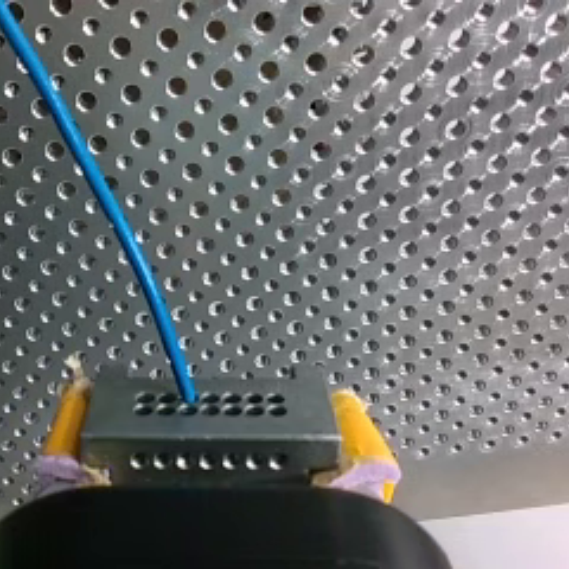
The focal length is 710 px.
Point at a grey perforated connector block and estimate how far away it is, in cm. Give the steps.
Position in the image: (257, 432)
Opposite edges: (86, 425), (335, 429)
Size in pixels = √((335 - 86)² + (429 - 425)²) = 249 px
True size ≈ 3.9 cm
Depth = focal length · true size / size in pixels = 710 · 3.9 / 249 = 11.1 cm
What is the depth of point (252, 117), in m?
0.318
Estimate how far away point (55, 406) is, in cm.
41.3
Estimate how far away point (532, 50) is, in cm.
30.5
